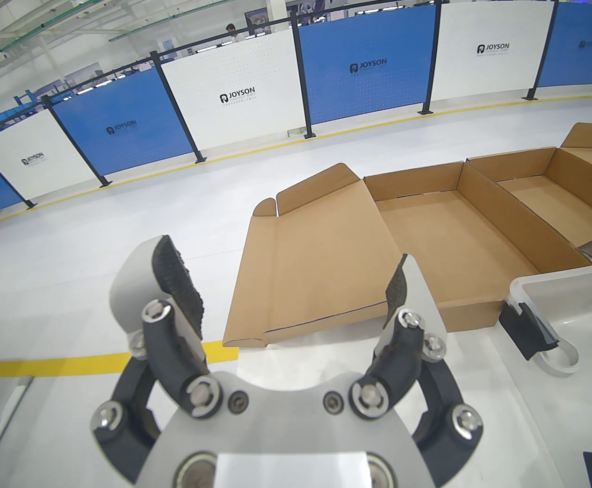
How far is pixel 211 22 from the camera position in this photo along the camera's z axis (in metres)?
2.306

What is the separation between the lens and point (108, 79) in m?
2.256

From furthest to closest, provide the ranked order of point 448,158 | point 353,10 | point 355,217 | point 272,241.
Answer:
point 353,10
point 448,158
point 272,241
point 355,217

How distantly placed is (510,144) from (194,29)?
339.0 centimetres

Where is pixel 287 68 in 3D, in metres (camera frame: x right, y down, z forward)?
(-0.082, -1.800, 2.239)

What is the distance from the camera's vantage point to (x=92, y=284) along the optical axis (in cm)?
140.9

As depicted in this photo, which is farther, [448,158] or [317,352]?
[448,158]

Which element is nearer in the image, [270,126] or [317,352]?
[317,352]

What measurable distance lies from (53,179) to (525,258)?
181.06 inches

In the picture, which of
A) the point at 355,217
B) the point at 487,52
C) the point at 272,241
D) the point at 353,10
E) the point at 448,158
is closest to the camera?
the point at 355,217

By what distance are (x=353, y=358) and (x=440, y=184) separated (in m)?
0.418

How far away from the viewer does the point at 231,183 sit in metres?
2.070

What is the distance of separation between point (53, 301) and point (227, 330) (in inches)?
74.53

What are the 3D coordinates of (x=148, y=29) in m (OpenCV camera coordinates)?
(-1.668, -2.444, 2.277)

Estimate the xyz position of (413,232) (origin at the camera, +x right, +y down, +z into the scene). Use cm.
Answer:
(21.9, -2.2, 42.1)

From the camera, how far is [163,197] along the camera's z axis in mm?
2121

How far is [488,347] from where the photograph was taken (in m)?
0.262

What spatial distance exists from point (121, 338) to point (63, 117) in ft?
9.854

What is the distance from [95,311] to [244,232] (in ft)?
3.345

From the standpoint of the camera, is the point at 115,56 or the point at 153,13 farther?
the point at 115,56

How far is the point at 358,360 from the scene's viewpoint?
0.278 m

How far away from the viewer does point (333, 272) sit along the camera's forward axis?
341 millimetres

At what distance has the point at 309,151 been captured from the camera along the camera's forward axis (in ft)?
7.543
